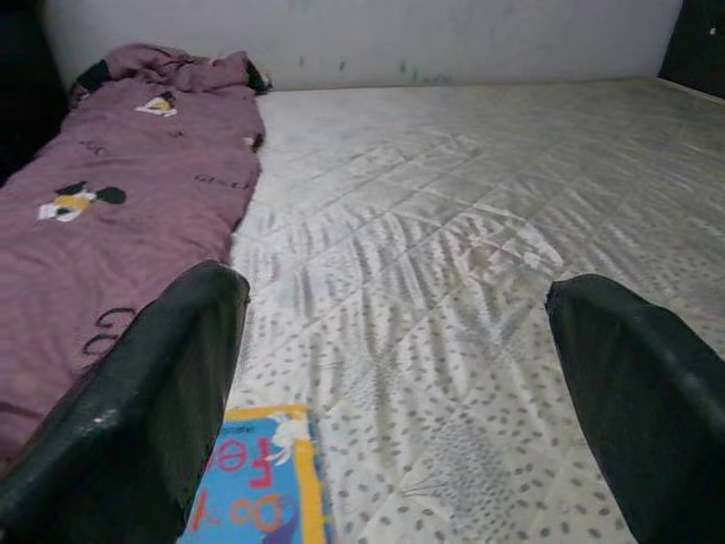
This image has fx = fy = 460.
The point at <402, 279> sits 62.0 cm from the camera.
From the camera's viewpoint, the closer of the point at <583, 226> and the point at <159, 93> is the point at <583, 226>.
The image puts the point at <350, 521> at a depth of 35.9 cm.
The z-distance from the camera to the point at <647, 252> is 67.3 cm.
When the point at <59, 231> and the point at <644, 343> are compared by camera distance, the farther is the point at <59, 231>.
